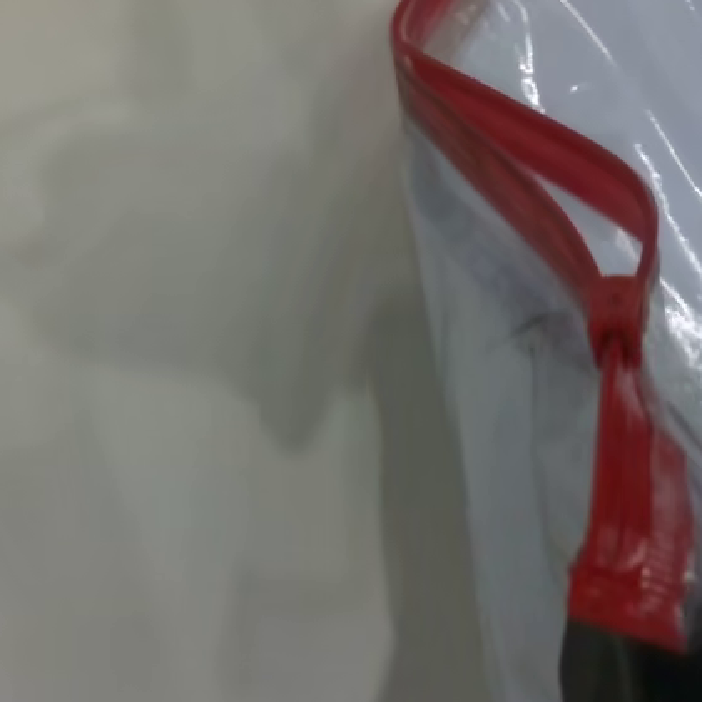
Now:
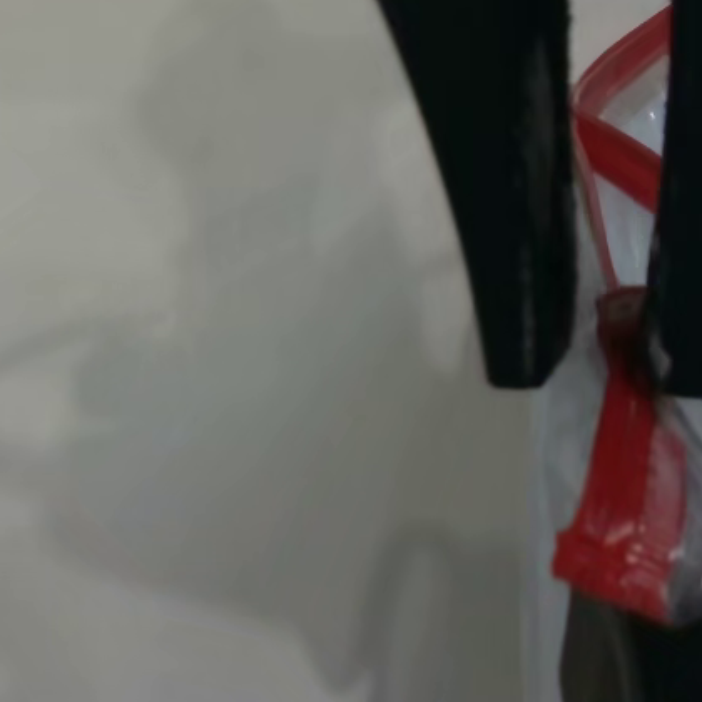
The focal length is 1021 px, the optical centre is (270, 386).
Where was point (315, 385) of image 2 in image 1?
[274, 164]
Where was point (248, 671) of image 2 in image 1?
[225, 451]
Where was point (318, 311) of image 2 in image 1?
[273, 86]
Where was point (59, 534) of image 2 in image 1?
[22, 335]
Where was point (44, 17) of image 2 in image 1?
out of view
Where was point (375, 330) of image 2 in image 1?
[334, 100]
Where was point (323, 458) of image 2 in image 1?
[288, 238]
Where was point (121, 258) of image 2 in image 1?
[59, 47]
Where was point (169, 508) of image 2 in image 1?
[133, 302]
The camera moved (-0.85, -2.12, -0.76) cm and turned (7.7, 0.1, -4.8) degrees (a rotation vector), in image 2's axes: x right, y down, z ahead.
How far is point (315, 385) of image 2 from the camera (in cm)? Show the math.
Same point in image 1: (274, 164)
Lens distortion: small
Corrected for the turn = (274, 164) rotated by (-7.7, -0.1, 4.8) degrees = (285, 305)
Shift in y = 305 − 385 = -80 px
Pixels from centre = 305 − 386 = -81 px
Depth = (focal length × move down − pixels from centre × move ahead) ÷ shift = (1021 × (-2.12) − (-81) × (-0.76)) ÷ (-80) = (-2164.52 − 61.56) ÷ (-80) = -2226.08 ÷ (-80) = 27.8 cm
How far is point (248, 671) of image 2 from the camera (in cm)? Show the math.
Same point in image 1: (225, 451)
Lens distortion: small
Corrected for the turn = (225, 451) rotated by (-7.7, -0.1, 4.8) degrees = (211, 586)
Shift in y = 586 − 671 = -85 px
Pixels from centre = 586 − 386 = 200 px
Depth = (focal length × move down − pixels from centre × move ahead) ÷ shift = (1021 × (-2.12) − 200 × (-0.76)) ÷ (-85) = (-2164.52 − (-152)) ÷ (-85) = -2012.52 ÷ (-85) = 23.7 cm
